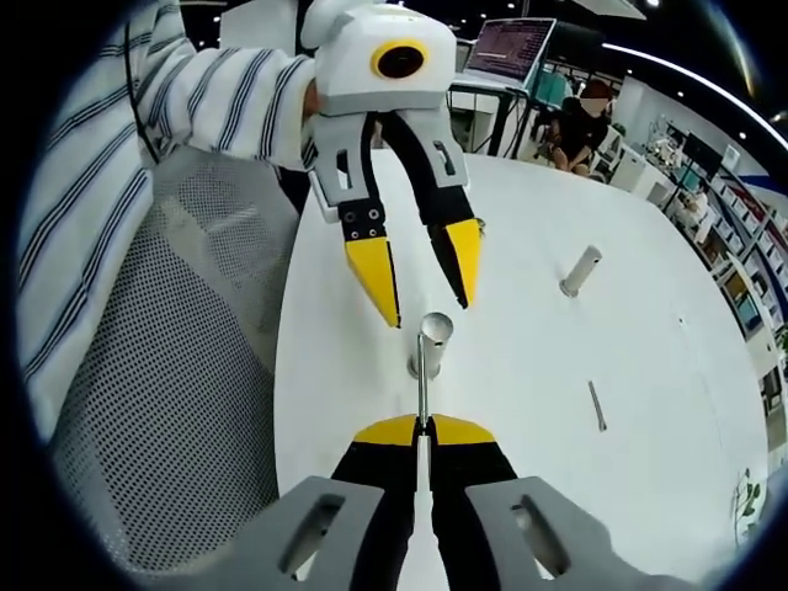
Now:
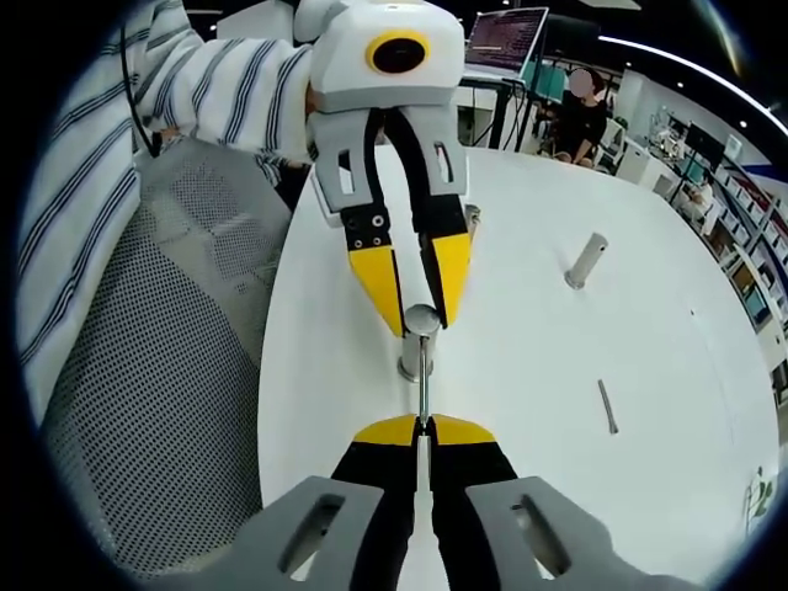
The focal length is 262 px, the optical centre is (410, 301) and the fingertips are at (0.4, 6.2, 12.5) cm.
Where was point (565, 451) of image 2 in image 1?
[558, 448]
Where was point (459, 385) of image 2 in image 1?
[460, 388]
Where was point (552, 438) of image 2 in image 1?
[546, 436]
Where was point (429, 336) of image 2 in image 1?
[441, 343]
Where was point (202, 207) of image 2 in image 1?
[212, 208]
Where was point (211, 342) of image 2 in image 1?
[220, 341]
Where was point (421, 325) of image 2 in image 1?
[435, 333]
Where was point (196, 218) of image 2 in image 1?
[206, 219]
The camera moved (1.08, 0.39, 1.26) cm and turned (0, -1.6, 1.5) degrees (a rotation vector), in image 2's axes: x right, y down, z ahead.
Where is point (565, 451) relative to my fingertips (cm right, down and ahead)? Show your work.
Same point in image 1: (558, 448)
Lens distortion: too large to triangulate
Estimated depth: about 14.6 cm
Right of the camera: about 11.5 cm
Down from the camera: about 11.2 cm
From the fingertips = (right, down, depth) - fingertips = (11.5, 11.2, 14.6) - (0.4, 6.2, 12.5) = (11.1, 5.0, 2.1) cm
Between the fingers? no
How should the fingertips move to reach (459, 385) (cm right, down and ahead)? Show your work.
Same point in image 1: (460, 388)
Lens distortion: small
With the camera's turn undone = (460, 388) rotated by (0, 1.6, -1.5) degrees = (470, 387)
Disparity in x = 470 - 459 = 11 px
Pixels from centre = 470 - 410 = 60 px
Depth = (focal length * move right - pixels from centre * move ahead) / disparity = (262 * 1.08 - 60 * 1.26) / 11 = (282.96 - 75.6) / 11 = 207.36 / 11 = 18.9 cm
Right of the camera: about 3.7 cm
Down from the camera: about 6.4 cm
From the fingertips = (right, down, depth) - fingertips = (3.7, 6.4, 18.9) - (0.4, 6.2, 12.5) = (3.3, 0.2, 6.4) cm
Between the fingers? no
